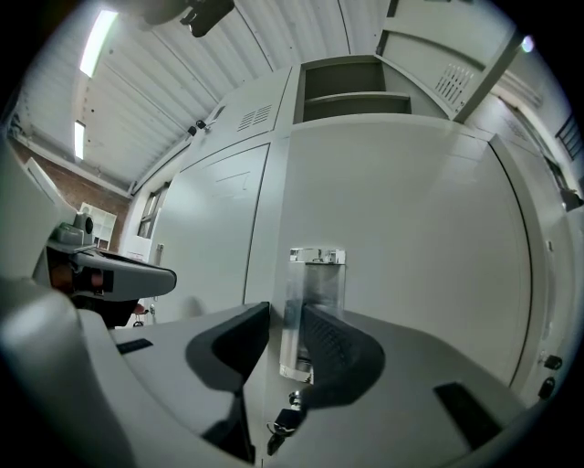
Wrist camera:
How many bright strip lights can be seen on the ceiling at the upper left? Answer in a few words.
Two strip lights
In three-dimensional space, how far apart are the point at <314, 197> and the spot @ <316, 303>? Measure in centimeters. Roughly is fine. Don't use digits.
Nine centimetres.
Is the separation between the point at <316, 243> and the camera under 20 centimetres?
Yes.
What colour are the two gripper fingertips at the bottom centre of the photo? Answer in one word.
Black
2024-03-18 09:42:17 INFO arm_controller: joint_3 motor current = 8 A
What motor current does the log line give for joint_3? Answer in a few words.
8 A
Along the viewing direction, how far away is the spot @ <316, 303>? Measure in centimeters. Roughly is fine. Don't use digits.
Eleven centimetres.
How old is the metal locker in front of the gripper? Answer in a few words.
Can't tell from the photo
